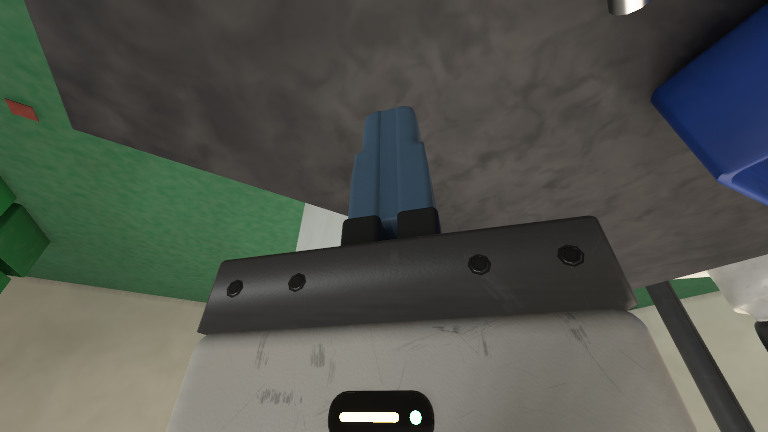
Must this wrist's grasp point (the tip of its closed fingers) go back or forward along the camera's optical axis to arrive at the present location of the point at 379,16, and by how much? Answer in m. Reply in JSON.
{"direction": "forward", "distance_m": 0.059}

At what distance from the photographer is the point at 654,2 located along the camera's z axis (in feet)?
0.59

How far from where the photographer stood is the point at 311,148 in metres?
0.28

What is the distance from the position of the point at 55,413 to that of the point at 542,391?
3.97 meters

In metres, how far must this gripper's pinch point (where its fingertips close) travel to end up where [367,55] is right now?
0.12

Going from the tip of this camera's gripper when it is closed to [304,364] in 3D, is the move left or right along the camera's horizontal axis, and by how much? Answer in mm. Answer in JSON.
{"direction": "left", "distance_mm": 23}

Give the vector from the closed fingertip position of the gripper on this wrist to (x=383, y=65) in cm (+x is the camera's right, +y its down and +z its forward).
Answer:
(-0.7, -7.9, 8.5)

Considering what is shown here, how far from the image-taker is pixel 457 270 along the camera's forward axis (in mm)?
62

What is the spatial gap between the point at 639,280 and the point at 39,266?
4.00 m

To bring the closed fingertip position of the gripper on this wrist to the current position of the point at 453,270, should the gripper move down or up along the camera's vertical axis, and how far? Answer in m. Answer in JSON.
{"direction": "down", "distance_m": 0.043}

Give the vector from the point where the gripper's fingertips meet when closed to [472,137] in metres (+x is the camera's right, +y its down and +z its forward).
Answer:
(0.076, -0.041, 0.141)

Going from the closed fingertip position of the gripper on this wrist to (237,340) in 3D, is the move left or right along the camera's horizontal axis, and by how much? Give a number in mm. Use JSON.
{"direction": "left", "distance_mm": 40}

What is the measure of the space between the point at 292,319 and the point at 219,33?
0.708 feet

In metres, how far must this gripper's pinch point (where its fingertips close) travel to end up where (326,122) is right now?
0.15

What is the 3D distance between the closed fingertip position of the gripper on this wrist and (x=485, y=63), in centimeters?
13.4

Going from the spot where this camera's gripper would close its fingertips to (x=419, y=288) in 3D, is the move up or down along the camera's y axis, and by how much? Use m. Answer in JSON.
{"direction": "down", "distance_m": 0.047}

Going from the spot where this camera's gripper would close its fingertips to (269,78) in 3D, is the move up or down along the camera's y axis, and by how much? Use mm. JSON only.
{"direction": "up", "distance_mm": 74}

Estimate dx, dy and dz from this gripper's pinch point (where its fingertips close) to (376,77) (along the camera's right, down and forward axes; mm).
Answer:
(-12, -74, 93)

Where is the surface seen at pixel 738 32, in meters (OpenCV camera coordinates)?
(0.229, -0.118, 0.186)

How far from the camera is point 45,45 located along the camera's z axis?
0.663 ft
